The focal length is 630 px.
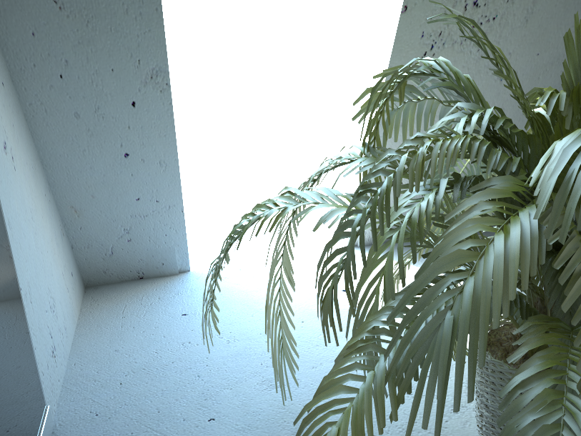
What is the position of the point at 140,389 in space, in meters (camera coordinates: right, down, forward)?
(-0.40, 0.46, 1.67)

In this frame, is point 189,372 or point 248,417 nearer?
point 248,417

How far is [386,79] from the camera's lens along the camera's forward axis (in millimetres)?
2009

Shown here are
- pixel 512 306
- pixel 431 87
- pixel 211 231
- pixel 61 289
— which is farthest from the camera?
pixel 211 231

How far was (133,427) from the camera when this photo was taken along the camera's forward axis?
150 cm

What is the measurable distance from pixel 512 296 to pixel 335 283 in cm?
24

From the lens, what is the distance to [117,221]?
7.30 ft

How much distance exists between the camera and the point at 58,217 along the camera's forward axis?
211 centimetres

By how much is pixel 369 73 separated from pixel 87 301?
4.28 feet

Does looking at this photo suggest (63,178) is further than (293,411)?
Yes

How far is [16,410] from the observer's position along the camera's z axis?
4.07ft

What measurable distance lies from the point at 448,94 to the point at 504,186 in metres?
0.29

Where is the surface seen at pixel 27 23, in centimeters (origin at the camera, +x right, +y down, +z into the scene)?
(-66, -48, 157)

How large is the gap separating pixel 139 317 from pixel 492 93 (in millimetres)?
1413

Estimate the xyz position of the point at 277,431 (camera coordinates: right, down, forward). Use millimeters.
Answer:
(-29, 490, 1440)

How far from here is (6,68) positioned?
5.37 feet

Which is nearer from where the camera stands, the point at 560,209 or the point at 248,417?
the point at 560,209

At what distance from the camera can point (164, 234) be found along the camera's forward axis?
7.68 ft

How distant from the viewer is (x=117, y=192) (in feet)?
6.92

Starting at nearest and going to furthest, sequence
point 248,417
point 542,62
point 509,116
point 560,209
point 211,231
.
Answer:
point 560,209
point 248,417
point 542,62
point 509,116
point 211,231

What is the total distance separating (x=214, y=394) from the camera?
1615mm

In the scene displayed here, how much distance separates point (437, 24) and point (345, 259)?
1.20 metres

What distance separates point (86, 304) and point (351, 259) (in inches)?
65.6
